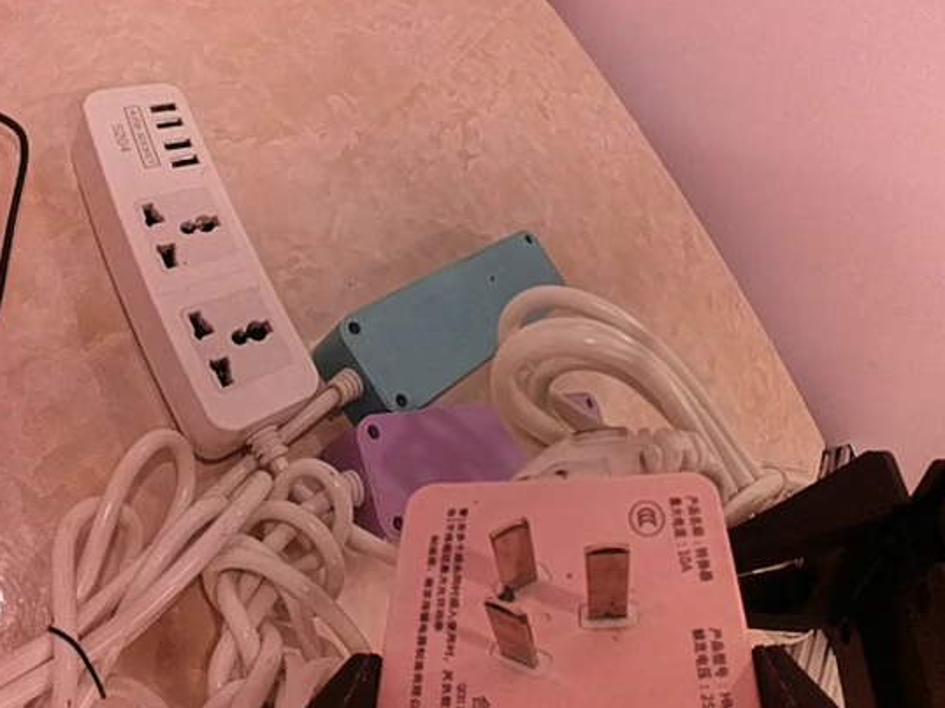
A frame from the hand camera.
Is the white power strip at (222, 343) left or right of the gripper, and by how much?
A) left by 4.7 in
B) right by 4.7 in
A
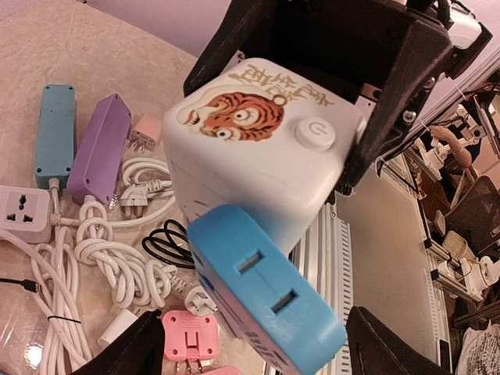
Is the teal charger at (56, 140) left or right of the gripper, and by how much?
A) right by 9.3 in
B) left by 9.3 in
B
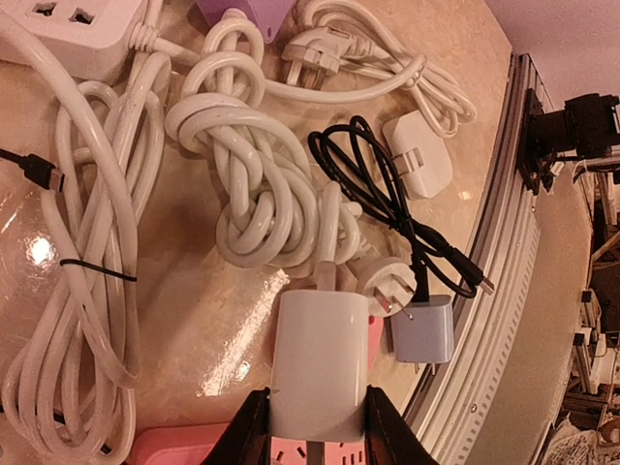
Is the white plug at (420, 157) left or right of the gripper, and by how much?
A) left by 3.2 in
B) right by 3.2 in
B
